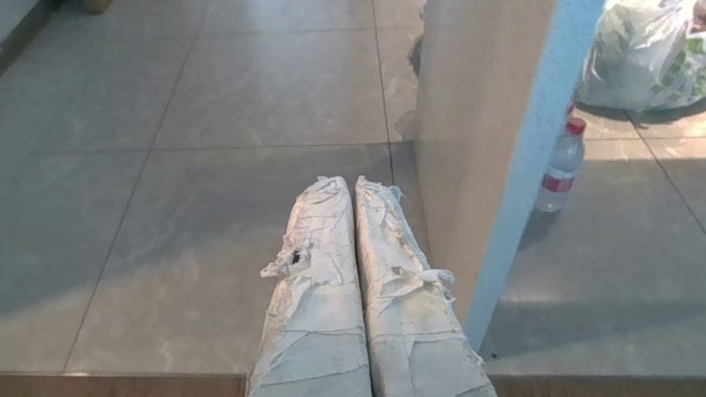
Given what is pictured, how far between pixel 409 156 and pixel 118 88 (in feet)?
2.922

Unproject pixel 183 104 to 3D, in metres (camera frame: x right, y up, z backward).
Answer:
(-0.477, 0.263, -1.379)

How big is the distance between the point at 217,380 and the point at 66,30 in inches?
59.81

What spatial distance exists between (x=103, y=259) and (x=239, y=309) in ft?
1.065

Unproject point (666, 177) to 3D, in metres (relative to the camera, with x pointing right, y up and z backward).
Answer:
(0.690, 0.044, -1.171)

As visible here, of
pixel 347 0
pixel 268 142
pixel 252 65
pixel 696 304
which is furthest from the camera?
pixel 347 0

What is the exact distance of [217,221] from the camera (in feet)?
3.480

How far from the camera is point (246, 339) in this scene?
860 millimetres

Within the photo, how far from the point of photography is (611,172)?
3.866 ft

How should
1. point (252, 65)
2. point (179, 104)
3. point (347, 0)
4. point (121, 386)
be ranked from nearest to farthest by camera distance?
1. point (121, 386)
2. point (179, 104)
3. point (252, 65)
4. point (347, 0)

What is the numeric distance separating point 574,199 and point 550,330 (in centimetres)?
35.5

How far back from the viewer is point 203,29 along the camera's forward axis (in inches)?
66.97

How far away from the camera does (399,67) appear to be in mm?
1506

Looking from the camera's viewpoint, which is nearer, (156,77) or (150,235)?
(150,235)

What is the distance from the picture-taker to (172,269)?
3.168ft

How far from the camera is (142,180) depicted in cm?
115.5

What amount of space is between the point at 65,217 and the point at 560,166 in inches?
41.31

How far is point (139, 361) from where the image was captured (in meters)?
0.823

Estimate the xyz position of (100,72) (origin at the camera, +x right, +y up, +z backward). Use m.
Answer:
(-0.791, 0.395, -1.510)

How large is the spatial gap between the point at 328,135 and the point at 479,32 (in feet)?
2.168

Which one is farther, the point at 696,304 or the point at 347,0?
the point at 347,0

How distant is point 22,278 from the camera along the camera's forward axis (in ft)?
3.096

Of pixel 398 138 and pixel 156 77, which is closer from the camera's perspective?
pixel 398 138
